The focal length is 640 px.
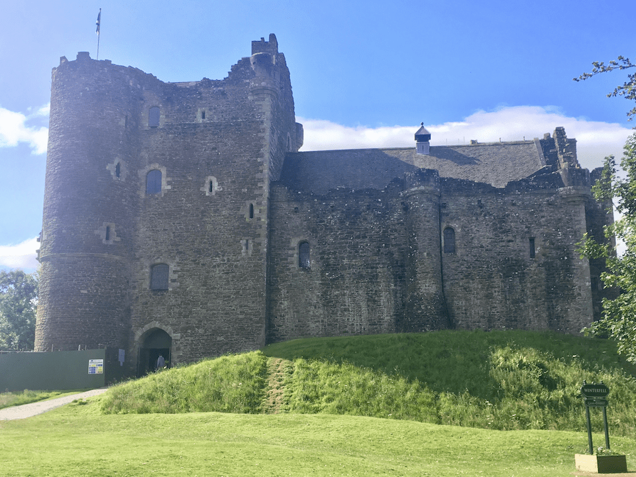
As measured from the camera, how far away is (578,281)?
2864 centimetres

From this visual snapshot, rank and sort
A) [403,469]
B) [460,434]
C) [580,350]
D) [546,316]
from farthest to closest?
1. [546,316]
2. [580,350]
3. [460,434]
4. [403,469]

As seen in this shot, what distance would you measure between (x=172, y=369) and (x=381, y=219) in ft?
38.7

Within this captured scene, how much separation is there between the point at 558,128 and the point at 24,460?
95.2 ft

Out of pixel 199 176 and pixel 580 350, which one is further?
pixel 199 176

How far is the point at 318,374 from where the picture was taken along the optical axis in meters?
21.9

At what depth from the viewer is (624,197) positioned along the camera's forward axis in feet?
71.0

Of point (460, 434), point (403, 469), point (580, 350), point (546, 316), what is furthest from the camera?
point (546, 316)

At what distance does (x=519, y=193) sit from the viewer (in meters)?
29.9

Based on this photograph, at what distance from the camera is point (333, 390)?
20.6m

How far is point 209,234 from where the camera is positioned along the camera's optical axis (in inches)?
1204

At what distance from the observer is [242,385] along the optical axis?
851 inches

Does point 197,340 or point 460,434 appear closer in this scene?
point 460,434

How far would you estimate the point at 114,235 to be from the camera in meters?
29.5

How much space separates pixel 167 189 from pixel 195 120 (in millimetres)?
3820

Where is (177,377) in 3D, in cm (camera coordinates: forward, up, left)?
(2263, -493, 497)

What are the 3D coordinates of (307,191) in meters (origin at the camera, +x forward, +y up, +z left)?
(31.36, 2.32, 0.54)

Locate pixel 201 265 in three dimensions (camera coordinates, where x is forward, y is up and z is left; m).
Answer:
(30.25, -1.27, 5.49)

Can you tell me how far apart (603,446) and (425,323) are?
12997 mm

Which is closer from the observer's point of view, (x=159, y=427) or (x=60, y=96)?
(x=159, y=427)

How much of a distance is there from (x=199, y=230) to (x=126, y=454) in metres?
18.8

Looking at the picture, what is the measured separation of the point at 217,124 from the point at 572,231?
17663mm

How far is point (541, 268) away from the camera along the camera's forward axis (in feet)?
95.0
